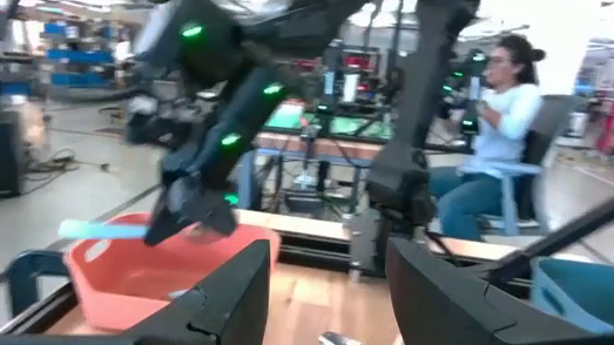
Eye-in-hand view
- farther one between the spot at (314, 170) and the spot at (144, 61): the spot at (314, 170)
- farther one between the spot at (385, 139) and the spot at (299, 188): the spot at (299, 188)
- farther one between the spot at (270, 129) and the spot at (90, 296): the spot at (270, 129)
